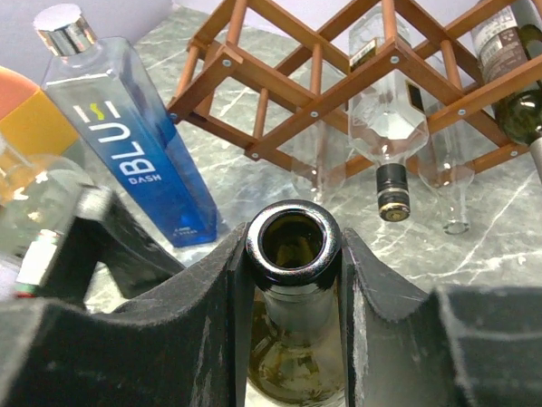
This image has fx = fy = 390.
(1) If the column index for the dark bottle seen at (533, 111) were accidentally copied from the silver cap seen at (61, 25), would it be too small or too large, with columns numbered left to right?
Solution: too small
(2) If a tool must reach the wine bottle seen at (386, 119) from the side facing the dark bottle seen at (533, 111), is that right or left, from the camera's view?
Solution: right
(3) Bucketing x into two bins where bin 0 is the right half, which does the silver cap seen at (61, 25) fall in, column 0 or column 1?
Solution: column 1
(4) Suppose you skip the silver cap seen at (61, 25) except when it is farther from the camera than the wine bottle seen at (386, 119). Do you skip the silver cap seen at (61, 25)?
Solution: yes
